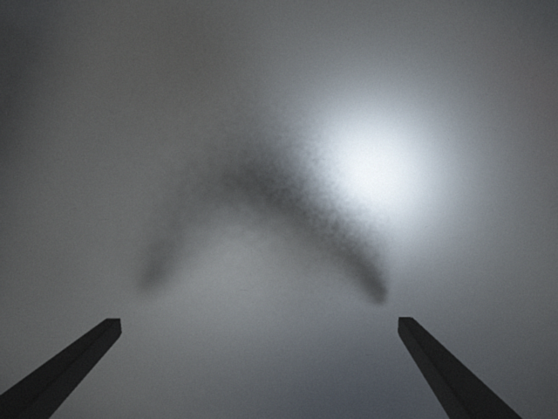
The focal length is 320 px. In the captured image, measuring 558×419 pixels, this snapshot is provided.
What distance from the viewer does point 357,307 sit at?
13.2 cm

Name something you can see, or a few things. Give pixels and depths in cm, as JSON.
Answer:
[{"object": "tray", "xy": [280, 202], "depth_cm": 12.2}]

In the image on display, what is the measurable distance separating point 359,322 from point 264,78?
102 mm

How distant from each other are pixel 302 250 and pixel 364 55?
72mm

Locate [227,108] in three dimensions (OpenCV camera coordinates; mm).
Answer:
(-18, -36, 114)

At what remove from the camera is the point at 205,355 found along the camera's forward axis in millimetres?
140

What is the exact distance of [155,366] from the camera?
0.466 ft

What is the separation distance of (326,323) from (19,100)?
0.143 m

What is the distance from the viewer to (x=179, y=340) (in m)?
0.138

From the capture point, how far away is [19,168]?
12.2cm

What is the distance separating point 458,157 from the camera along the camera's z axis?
0.116 metres

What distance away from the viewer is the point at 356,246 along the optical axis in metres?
0.126

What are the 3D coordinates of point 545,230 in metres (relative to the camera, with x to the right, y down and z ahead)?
(0.100, 0.008, 0.122)

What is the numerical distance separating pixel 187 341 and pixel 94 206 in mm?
67

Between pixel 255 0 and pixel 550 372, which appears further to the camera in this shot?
pixel 550 372

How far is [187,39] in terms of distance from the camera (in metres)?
0.109

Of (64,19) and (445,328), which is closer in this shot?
(64,19)
